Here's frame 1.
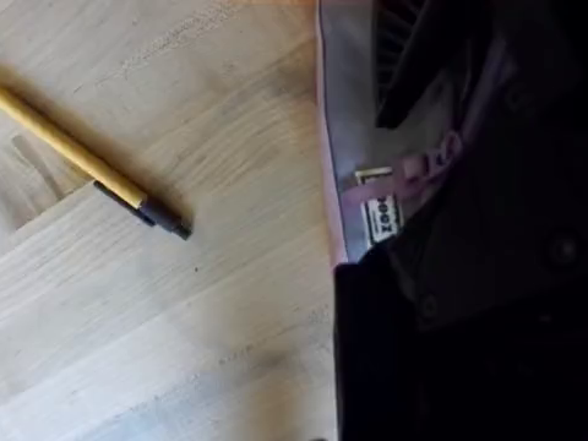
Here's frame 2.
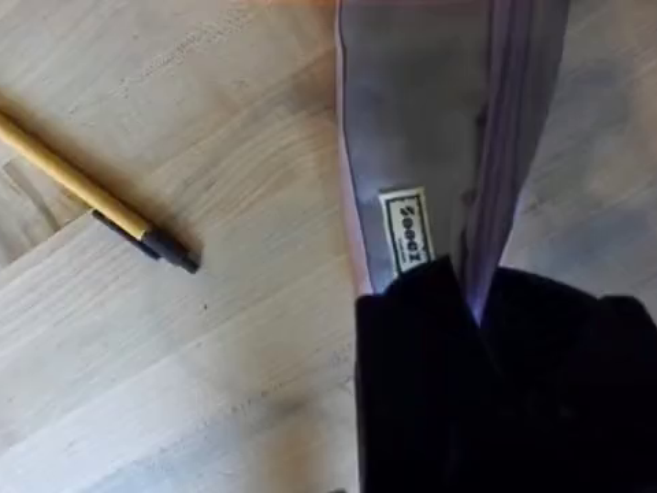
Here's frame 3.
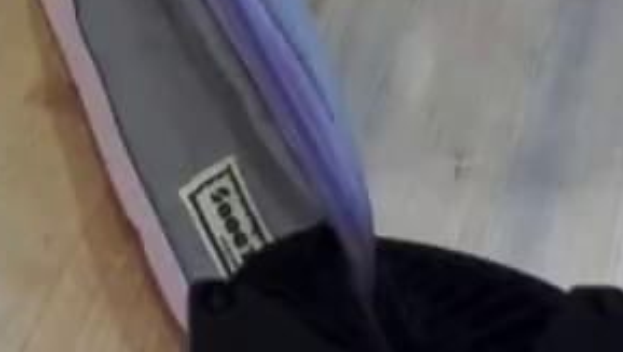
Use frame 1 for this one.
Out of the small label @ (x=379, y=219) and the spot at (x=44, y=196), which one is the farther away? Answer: The spot at (x=44, y=196)
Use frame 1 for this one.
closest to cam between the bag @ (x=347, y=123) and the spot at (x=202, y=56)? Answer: The bag @ (x=347, y=123)
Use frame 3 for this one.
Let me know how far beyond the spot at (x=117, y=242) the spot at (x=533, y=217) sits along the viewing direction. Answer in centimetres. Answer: 4.5 cm
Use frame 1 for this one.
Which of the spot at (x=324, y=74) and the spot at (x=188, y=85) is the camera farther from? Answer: The spot at (x=188, y=85)
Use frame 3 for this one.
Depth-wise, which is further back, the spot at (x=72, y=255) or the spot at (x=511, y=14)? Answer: The spot at (x=511, y=14)
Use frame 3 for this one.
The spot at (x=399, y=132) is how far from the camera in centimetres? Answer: 32.6 cm
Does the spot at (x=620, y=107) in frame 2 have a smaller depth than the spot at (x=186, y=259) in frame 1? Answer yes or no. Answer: Yes
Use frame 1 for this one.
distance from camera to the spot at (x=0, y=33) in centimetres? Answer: 27.6 cm
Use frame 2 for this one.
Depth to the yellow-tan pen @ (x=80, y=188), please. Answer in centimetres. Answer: 27.2 cm
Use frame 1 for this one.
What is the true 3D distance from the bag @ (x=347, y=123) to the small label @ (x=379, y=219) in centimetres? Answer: 4.6 cm
